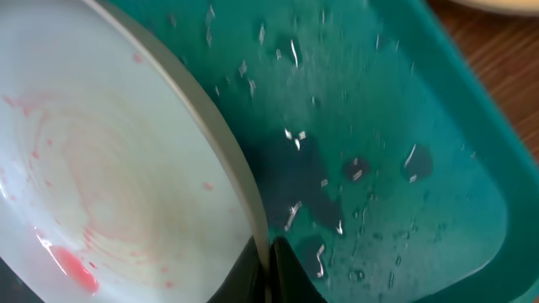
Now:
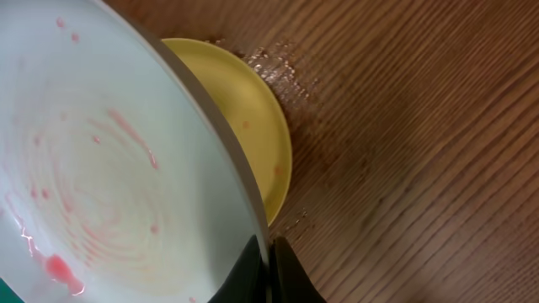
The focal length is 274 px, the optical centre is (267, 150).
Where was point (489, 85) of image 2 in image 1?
out of view
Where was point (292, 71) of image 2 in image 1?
out of view
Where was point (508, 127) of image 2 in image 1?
out of view
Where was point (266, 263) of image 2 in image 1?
on the gripper
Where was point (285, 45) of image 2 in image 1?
out of view
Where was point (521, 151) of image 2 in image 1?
out of view
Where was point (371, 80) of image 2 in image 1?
out of view
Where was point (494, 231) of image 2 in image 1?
out of view
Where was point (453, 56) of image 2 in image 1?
out of view
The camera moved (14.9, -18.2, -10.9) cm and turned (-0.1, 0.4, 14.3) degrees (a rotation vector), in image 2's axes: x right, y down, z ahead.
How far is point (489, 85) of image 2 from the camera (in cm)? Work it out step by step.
Match in image 1: out of view, so can't triangulate
Estimated depth ~ 20.8 cm
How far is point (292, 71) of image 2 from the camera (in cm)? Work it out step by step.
Match in image 1: out of view, so can't triangulate
Estimated depth ~ 22.7 cm
